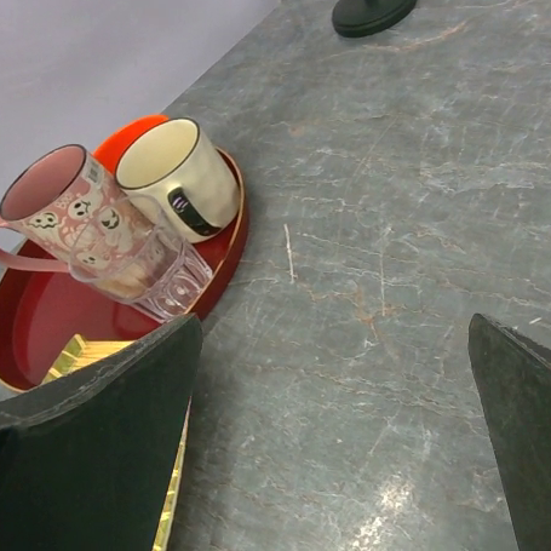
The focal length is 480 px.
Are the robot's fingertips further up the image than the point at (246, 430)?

Yes.

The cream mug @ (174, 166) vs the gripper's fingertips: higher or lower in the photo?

In the photo, the cream mug @ (174, 166) appears higher than the gripper's fingertips.

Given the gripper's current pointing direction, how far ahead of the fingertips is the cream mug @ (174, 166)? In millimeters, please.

261 millimeters.

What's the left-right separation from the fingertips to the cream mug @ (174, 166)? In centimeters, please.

Around 14.5 centimeters left.

